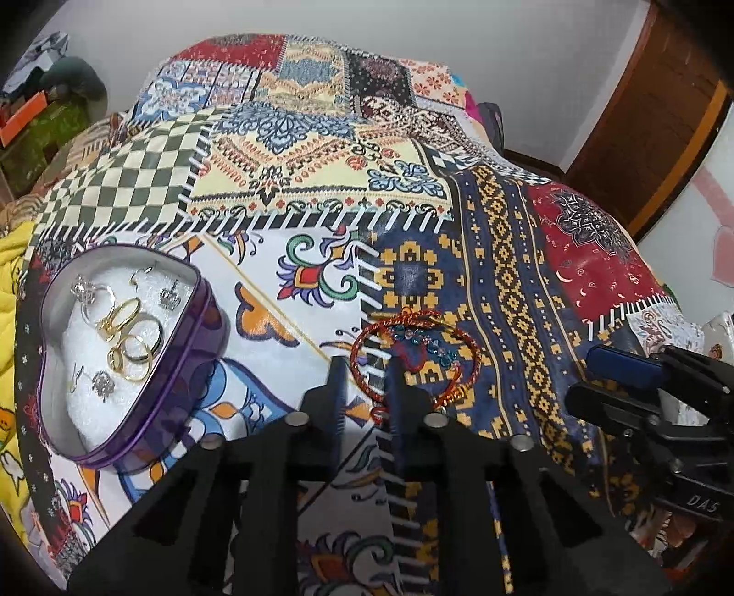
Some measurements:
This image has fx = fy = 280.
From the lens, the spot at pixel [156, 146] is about 14 centimeters away.
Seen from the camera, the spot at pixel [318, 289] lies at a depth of 14 centimeters.
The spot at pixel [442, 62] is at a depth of 102 centimeters.
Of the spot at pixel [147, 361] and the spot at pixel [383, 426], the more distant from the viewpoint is the spot at pixel [383, 426].
